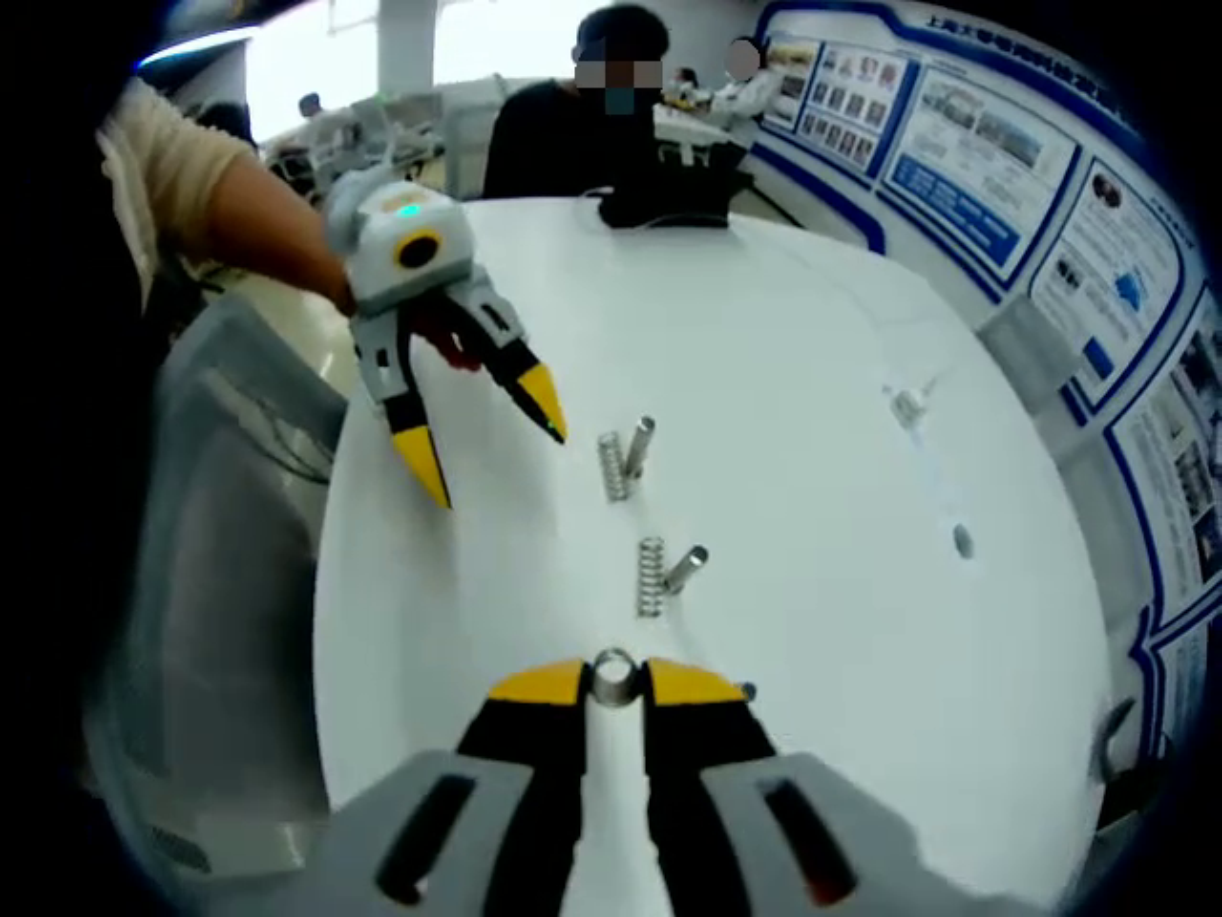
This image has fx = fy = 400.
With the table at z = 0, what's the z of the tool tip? around 0.116 m
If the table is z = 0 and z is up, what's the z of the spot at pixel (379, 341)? around 0.110 m
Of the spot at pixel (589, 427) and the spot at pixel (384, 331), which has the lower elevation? the spot at pixel (589, 427)
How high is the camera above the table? around 0.253 m
